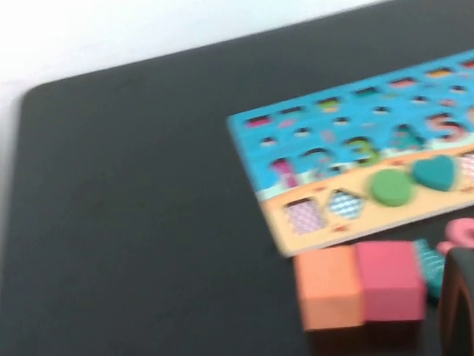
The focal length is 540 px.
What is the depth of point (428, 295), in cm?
34.3
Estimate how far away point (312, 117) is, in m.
0.501
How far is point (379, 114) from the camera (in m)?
0.493
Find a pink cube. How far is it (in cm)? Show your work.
Location: (393, 281)
Opposite edges: (387, 241), (397, 320)
Apparent size = √((397 − 387)² + (320 − 241)²) = 80 px
True size ≈ 4.8 cm
Depth = focal length × true size ÷ apparent size = 540 × 4.8 ÷ 80 = 32.4 cm
